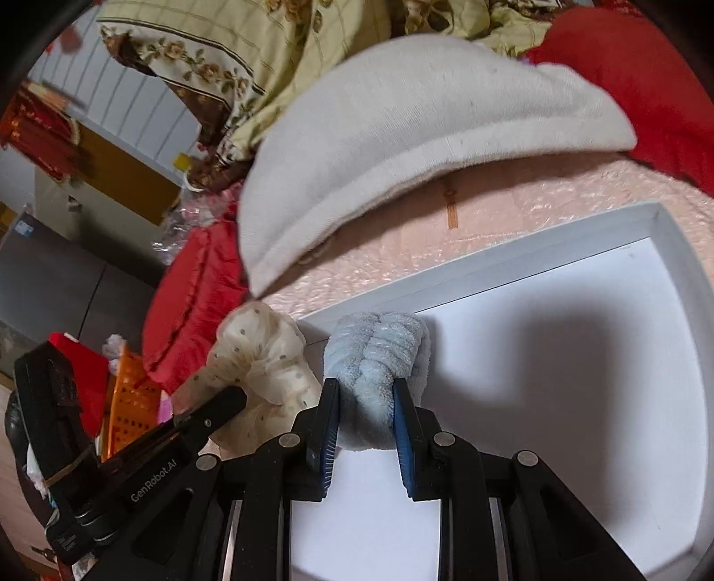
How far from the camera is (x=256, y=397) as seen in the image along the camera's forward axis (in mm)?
185

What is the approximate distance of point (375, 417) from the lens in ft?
0.384

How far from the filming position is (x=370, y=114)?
15.7cm

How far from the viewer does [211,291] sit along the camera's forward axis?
10.92 inches

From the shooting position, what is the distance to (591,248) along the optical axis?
11.1 cm

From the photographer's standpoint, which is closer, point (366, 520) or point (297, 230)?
point (366, 520)

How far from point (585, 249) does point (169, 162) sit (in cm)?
127.5

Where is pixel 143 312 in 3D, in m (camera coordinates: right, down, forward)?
(-1.067, -0.024, 1.055)

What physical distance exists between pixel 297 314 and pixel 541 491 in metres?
0.240

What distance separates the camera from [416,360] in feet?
0.463

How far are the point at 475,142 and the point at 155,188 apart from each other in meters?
1.318

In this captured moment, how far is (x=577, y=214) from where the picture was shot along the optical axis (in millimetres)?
129

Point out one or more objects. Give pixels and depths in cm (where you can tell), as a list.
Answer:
- fluffy pale blue scrunchie (379, 352): 13.1 cm
- orange basket (130, 402): 41.5 cm
- white box (670, 241)

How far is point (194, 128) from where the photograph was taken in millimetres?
693

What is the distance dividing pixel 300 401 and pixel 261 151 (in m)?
0.277

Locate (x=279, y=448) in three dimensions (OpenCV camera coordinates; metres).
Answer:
(-0.023, 0.038, 0.071)

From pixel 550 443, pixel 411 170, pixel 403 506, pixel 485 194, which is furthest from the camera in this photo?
pixel 485 194

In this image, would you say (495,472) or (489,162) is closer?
(495,472)
